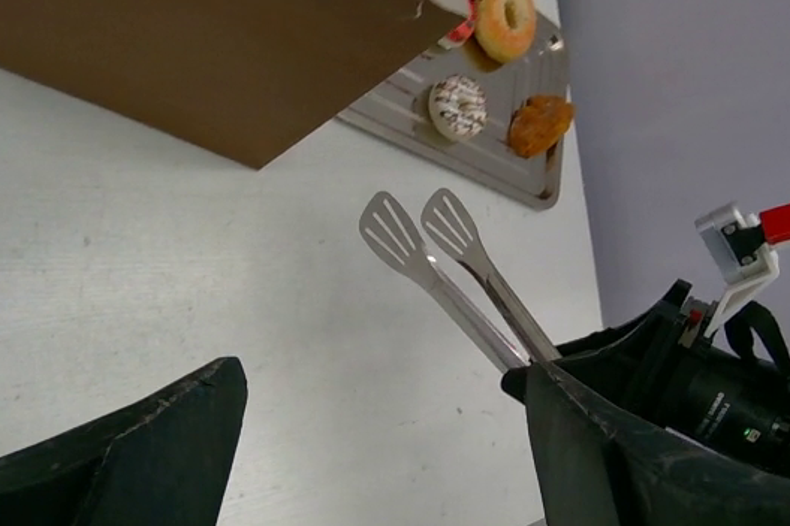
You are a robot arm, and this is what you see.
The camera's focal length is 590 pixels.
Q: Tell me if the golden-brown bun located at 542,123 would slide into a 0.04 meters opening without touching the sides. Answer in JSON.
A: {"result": false}
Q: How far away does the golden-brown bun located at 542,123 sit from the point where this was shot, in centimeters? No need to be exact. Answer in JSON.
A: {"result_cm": 71}
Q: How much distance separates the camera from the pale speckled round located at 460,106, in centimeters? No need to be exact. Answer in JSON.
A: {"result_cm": 62}
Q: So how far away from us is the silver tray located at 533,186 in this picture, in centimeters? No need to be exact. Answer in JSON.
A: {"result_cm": 72}
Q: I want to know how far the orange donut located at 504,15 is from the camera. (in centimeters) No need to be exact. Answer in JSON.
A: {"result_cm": 67}
